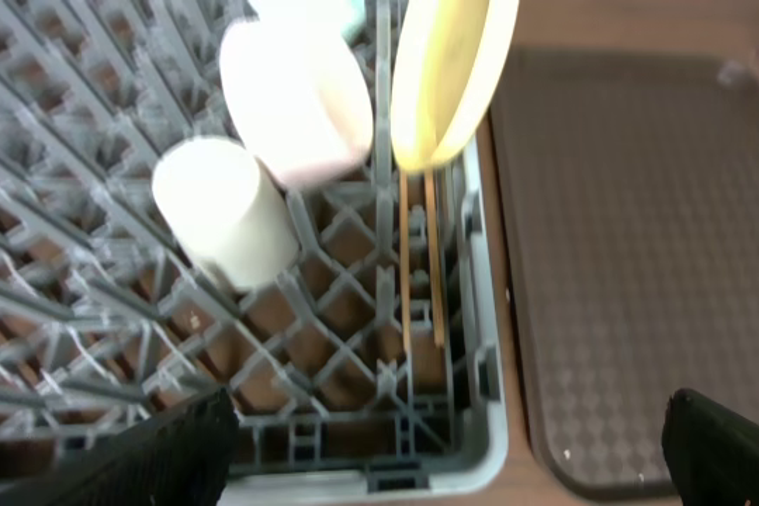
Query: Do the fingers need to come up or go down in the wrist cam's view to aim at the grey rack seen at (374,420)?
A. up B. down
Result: B
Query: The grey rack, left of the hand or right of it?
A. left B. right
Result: A
